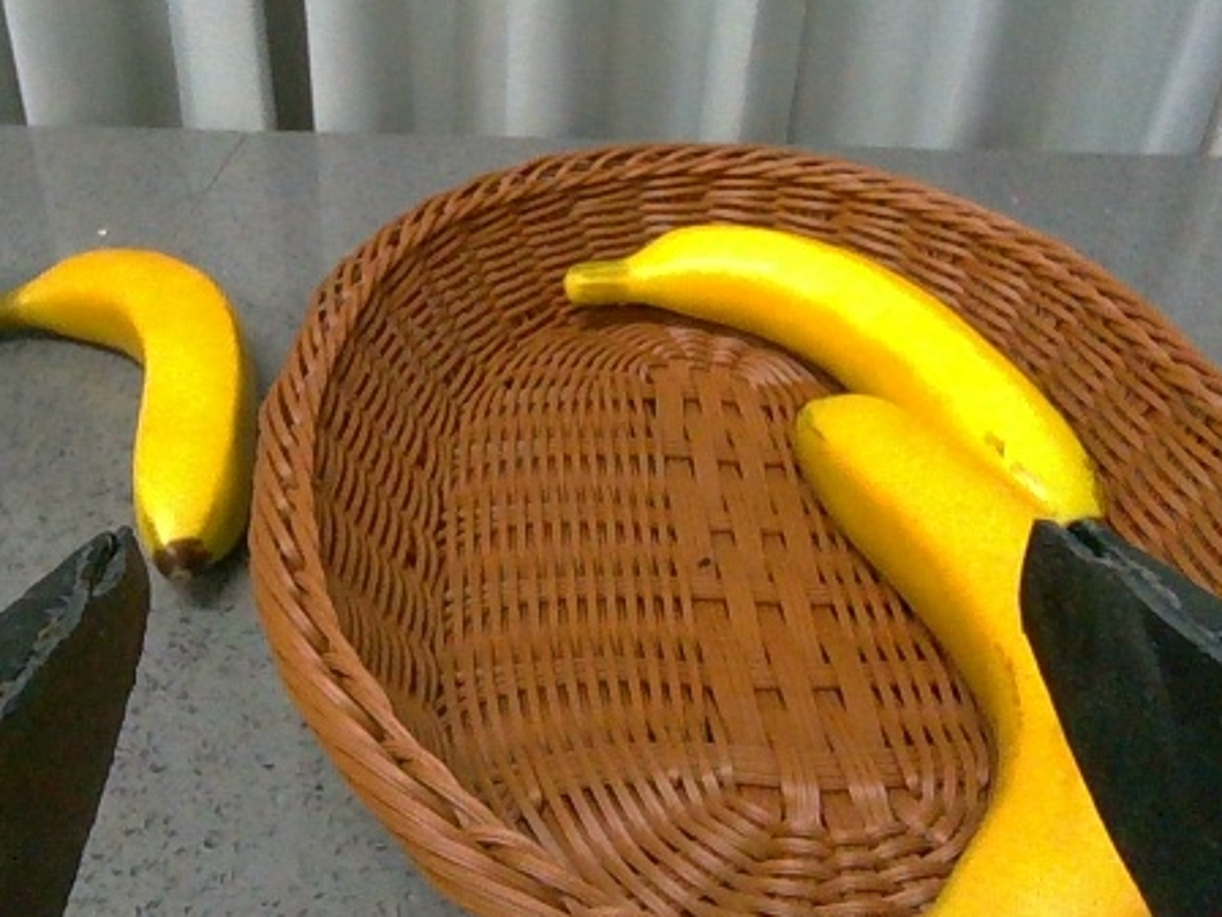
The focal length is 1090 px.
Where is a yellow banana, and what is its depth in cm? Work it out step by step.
Location: (828, 303)
Endpoints: (647, 247), (1073, 435)
Apparent size = √((1073 − 647)² + (435 − 247)²) = 466 px
Actual size ≈ 15.6 cm
Distance = focal length × actual size ÷ apparent size = 1090 × 15.6 ÷ 466 = 36.5 cm
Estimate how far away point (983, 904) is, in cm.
18.7
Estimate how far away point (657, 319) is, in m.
0.415
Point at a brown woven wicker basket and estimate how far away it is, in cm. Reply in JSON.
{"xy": [581, 638], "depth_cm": 28.7}
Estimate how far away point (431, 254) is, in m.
0.375
